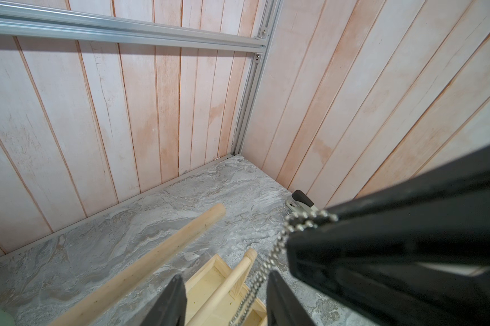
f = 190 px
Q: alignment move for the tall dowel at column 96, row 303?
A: left: 0.100 m / down: 0.063 m
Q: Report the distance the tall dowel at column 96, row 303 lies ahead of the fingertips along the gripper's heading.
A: about 0.025 m
